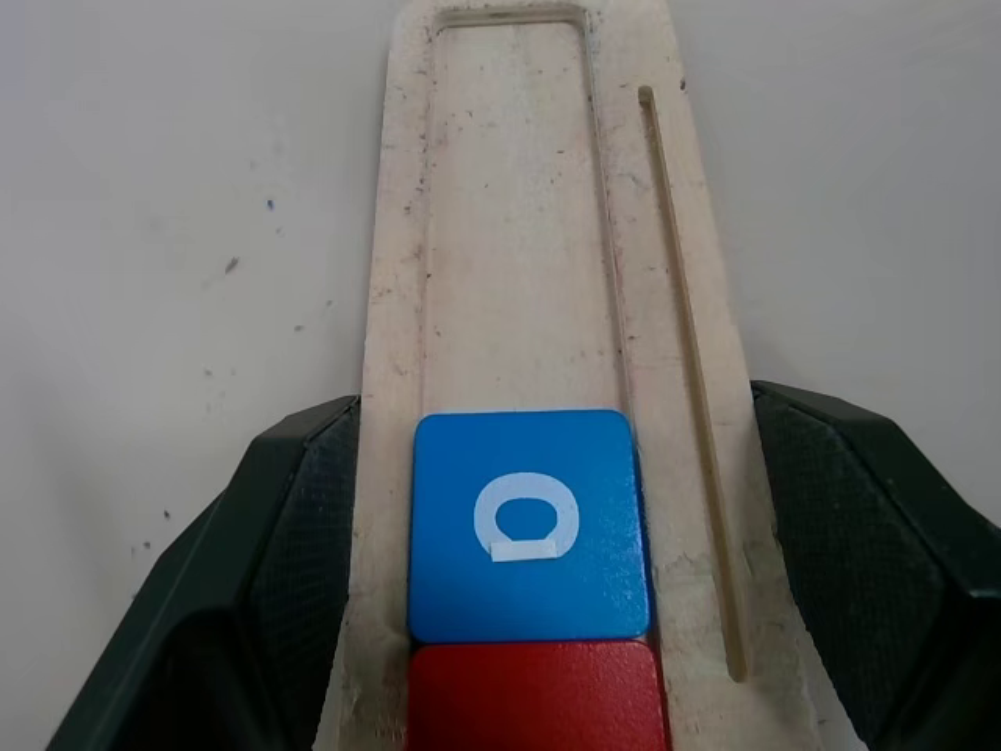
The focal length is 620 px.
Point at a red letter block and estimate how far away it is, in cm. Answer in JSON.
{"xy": [535, 698], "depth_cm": 7.3}
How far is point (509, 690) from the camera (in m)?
0.074
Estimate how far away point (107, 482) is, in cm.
9.7
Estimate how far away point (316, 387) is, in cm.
10.3
